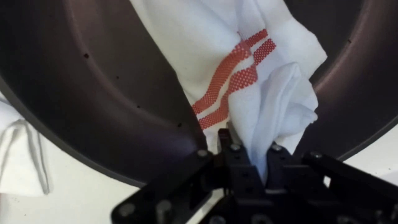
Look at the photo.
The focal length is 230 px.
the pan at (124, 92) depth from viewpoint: 0.220 meters.
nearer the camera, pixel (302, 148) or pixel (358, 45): Pixel (358, 45).
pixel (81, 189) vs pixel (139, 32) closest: Pixel (139, 32).
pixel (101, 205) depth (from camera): 0.304 meters.
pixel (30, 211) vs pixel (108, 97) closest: Pixel (108, 97).
